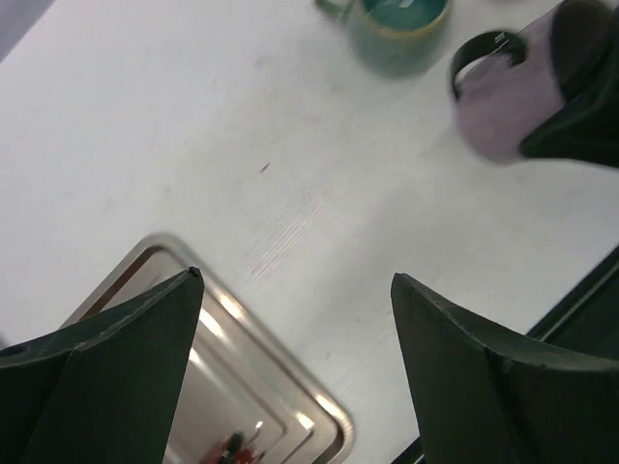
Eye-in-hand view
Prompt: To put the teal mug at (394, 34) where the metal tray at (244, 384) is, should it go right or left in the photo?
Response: left

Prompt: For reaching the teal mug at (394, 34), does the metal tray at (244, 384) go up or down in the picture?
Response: up

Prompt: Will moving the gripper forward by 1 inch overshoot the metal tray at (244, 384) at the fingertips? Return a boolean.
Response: false

